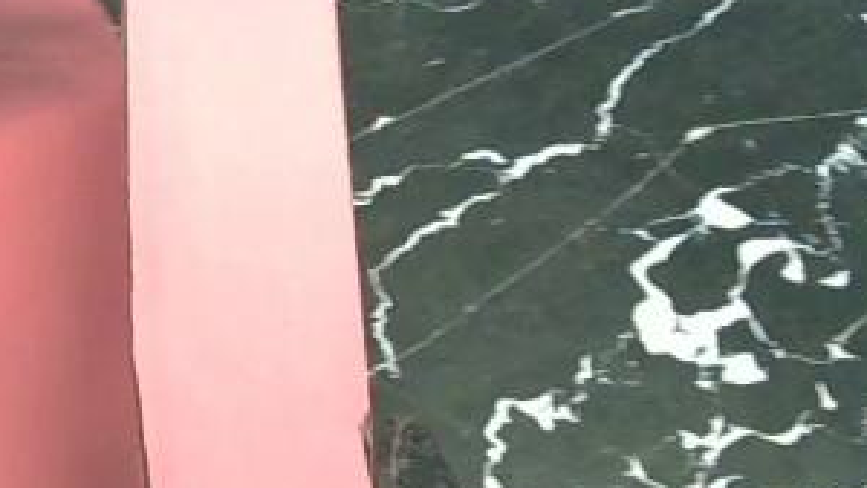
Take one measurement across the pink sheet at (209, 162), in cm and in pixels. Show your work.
Physical span ~ 2.0 cm
Edges: (132, 169), (345, 150)
Apparent span = sqrt((345 - 132)**2 + (169 - 150)**2) = 214 px
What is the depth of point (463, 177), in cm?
23.0
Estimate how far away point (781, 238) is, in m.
0.236
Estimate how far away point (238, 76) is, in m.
0.119
